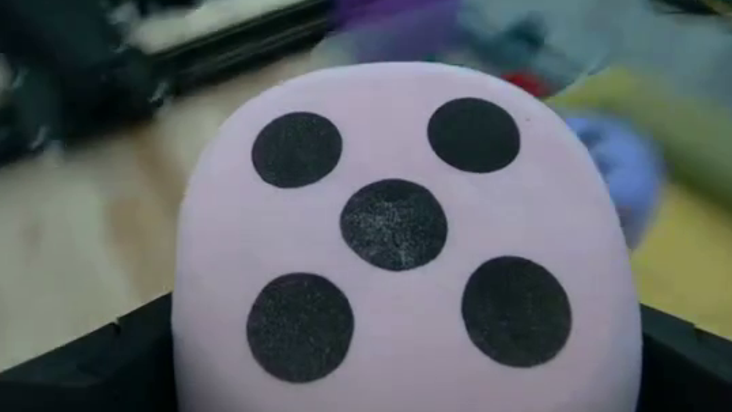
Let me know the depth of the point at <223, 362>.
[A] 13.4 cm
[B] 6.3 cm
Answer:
[B]
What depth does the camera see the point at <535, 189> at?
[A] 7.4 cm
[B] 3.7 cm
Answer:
[A]
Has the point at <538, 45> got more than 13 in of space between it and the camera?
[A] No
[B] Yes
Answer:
[B]
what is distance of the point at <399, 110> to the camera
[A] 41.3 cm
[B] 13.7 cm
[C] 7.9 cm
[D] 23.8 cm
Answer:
[C]
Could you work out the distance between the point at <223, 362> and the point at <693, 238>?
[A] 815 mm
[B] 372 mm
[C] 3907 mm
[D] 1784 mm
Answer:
[B]
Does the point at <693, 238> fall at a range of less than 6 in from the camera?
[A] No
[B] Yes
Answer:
[A]
